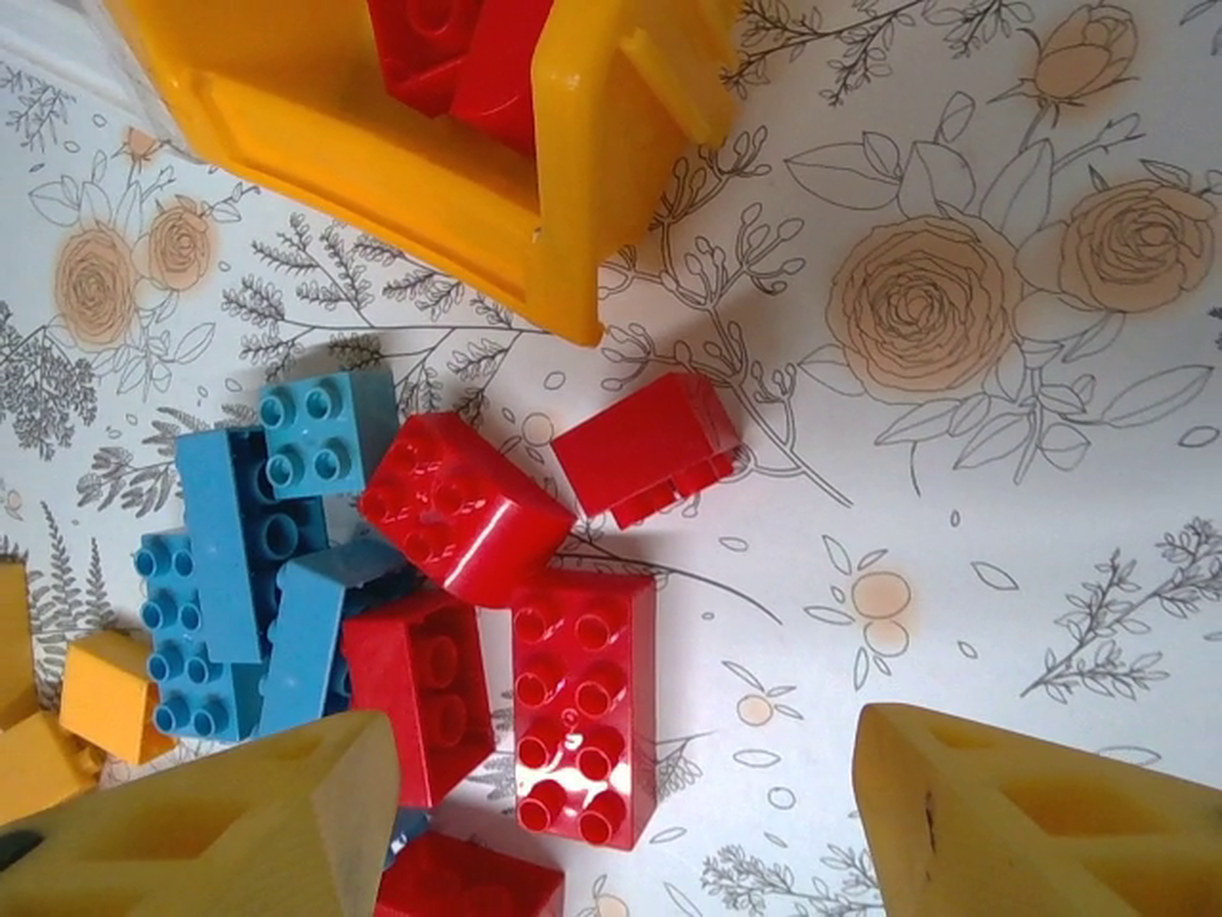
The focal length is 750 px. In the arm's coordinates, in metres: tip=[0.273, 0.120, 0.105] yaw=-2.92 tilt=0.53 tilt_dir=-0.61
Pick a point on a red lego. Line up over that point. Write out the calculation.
Red lego: pixel (663, 444)
Going straight down, the gripper lands at: (764, 584)
Error right in the image ≈ -0.015 m
Error up in the image ≈ 0.035 m
Image right, in the arm's axes = (cos(yaw), sin(yaw)) = (cos(-2.92), sin(-2.92)) = (-0.976, -0.220)
Image up, in the arm's axes = (-sin(yaw), cos(yaw)) = (0.220, -0.976)
Move = error right * image right + error up * image up = -0.015 * (-0.976, -0.220) + 0.035 * (0.220, -0.976) = (0.022, -0.031) m
New position = tip + move = (0.273, 0.120) + (0.022, -0.031) = (0.295, 0.089) m
Distance to move = sqrt(0.022^2 + (-0.031)^2) = 0.038 m
Lined up already (within 0.02 m)? 0.038 >= 0.02, so no
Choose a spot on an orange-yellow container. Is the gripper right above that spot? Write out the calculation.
Orange-yellow container: pixel (270, 85)
Going straight down, the gripper lands at: (764, 584)
Error right in the image ≈ -0.107 m
Error up in the image ≈ 0.120 m
Image right, in the arm's axes = (cos(yaw), sin(yaw)) = (cos(-2.92), sin(-2.92)) = (-0.976, -0.220)
Image up, in the arm's axes = (-sin(yaw), cos(yaw)) = (0.220, -0.976)
Move = error right * image right + error up * image up = -0.107 * (-0.976, -0.220) + 0.120 * (0.220, -0.976) = (0.131, -0.094) m
New position = tip + move = (0.273, 0.120) + (0.131, -0.094) = (0.404, 0.026) m
Distance to move = sqrt(0.131^2 + (-0.094)^2) = 0.161 m
Lined up (within 0.02 m)? 0.161 >= 0.02, so no
